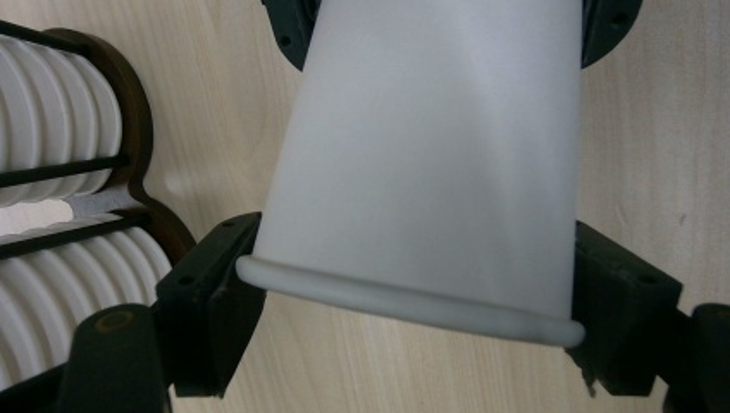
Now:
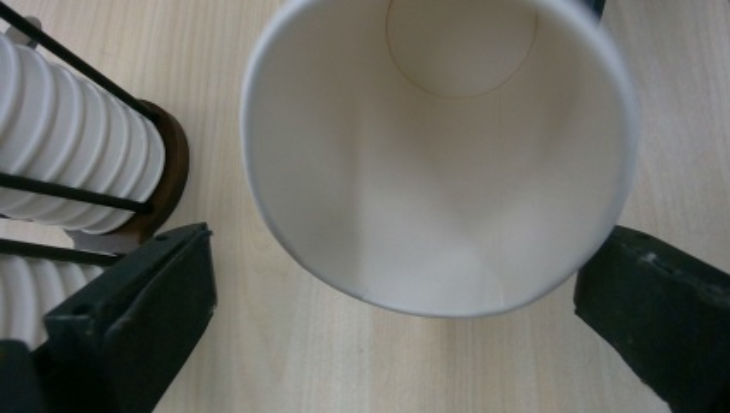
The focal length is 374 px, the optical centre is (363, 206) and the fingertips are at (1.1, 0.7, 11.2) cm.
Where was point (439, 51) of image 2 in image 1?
out of view
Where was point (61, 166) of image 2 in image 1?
[5, 150]
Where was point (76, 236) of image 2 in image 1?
[71, 200]
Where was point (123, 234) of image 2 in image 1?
[111, 189]
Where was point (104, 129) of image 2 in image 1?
[28, 91]
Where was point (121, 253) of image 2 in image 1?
[122, 211]
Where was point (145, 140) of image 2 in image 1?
[84, 85]
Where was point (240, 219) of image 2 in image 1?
[222, 151]
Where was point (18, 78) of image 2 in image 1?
out of view
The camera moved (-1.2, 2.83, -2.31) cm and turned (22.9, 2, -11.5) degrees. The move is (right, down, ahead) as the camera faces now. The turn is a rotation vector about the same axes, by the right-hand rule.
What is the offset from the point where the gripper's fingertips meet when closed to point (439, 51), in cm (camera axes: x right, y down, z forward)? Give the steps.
Match in image 1: out of view, so can't triangulate
Estimated depth ≈ 8.8 cm
Right of the camera = (x - centre x) · depth / focal length = (439 - 363) · 8.8 / 374 = 1.8 cm
Down from the camera = (y - centre y) · depth / focal length = (51 - 206) · 8.8 / 374 = -3.6 cm
From the fingertips = (right, down, depth) - fingertips = (1.8, -3.6, 8.8) - (1.1, 0.7, 11.2) = (0.7, -4.3, -2.4) cm
Between the fingers? no
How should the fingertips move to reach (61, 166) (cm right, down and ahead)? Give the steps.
Match in image 1: (5, 150)
Lens distortion: small
Without the rotation = (5, 150) rotated by (-22.9, -2, 11.5) degrees = (-10, 227)
Shift in x = -10 - 61 = -71 px
Pixels from centre = -10 - 363 = -373 px
Depth = (focal length · move right - pixels from centre · move ahead) / shift = (374 · (-1.2) - (-373) · (-2.31)) / (-71) = (-448.8 - 861.63) / (-71) = -1310.43 / (-71) = 18.5 cm
Right of the camera ≈ -15.1 cm
Down from the camera ≈ -2.0 cm
From the fingertips = (right, down, depth) - fingertips = (-15.1, -2.0, 18.5) - (1.1, 0.7, 11.2) = (-16.2, -2.7, 7.3) cm
Between the fingers? no
